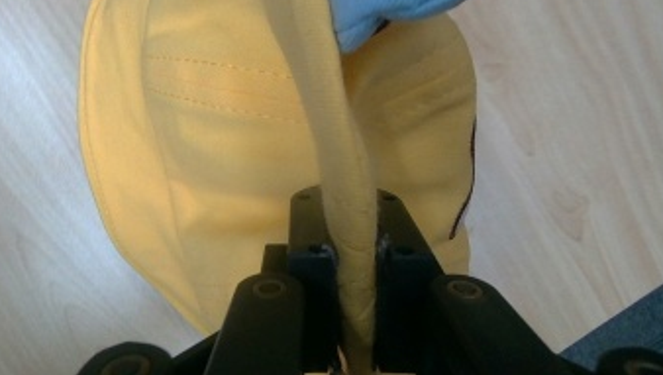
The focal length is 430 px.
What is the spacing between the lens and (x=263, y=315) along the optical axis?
65 mm

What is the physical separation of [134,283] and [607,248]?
302 millimetres

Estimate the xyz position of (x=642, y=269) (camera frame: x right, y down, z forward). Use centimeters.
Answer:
(21.1, 5.6, 30.3)

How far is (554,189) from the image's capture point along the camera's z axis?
28.4 centimetres

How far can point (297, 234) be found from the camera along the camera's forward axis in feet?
0.283

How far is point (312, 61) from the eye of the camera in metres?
0.078

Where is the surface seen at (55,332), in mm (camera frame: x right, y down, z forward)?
(-155, 82, 225)

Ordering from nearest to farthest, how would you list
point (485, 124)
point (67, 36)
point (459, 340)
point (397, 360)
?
point (459, 340) → point (397, 360) → point (67, 36) → point (485, 124)

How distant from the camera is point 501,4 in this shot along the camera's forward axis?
0.266 meters

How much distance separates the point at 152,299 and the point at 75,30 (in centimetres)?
15.1

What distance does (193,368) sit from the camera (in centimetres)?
6.3

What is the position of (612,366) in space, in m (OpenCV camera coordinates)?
(0.038, 0.024, 0.060)

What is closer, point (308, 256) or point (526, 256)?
point (308, 256)

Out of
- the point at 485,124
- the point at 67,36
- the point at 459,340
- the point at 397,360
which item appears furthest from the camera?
the point at 485,124

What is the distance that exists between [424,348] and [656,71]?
30.5 cm

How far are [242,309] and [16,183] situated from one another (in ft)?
0.709

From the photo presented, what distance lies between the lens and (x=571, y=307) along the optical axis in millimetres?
294

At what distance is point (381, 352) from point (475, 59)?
0.226 meters

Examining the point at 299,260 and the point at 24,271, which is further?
the point at 24,271

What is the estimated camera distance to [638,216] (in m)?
0.299

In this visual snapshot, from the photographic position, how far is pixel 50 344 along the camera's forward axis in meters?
0.224

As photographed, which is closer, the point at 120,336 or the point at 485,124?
the point at 120,336

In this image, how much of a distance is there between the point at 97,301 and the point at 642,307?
4.032 ft
